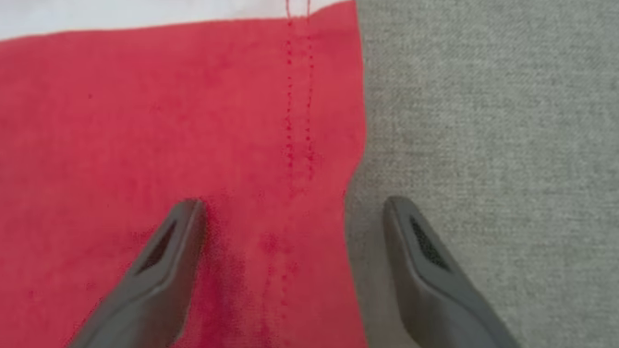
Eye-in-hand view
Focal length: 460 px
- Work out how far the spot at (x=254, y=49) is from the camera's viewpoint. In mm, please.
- about 137 millimetres
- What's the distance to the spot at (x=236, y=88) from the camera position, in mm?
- about 140 millimetres
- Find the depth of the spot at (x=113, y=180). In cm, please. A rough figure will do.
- about 14 centimetres
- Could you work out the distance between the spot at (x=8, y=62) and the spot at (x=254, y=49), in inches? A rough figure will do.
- about 3 inches
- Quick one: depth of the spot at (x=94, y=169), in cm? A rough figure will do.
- about 14 centimetres
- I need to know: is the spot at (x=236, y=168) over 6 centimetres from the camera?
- yes
